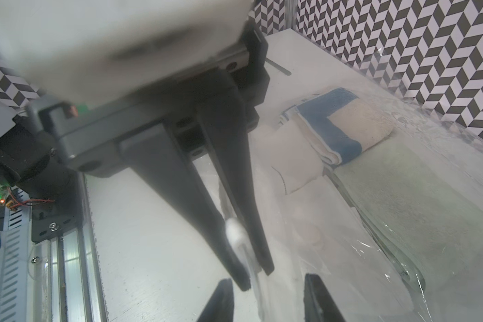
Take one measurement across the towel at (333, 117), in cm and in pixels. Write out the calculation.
Actual span ≈ 17.4 cm
Edge pixels: (311, 96), (366, 149)
Apparent span = sqrt((366 - 311)^2 + (149 - 96)^2) = 76 px
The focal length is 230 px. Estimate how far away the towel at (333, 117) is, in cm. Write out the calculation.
Depth = focal length * actual span / apparent span = 230 * 17.4 / 76 = 52.7 cm
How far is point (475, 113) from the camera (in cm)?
44.6
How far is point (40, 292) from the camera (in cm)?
31.8
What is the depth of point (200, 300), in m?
0.310
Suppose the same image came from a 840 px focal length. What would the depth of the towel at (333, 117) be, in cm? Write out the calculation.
Depth = focal length * actual span / apparent span = 840 * 17.4 / 76 = 192.3 cm
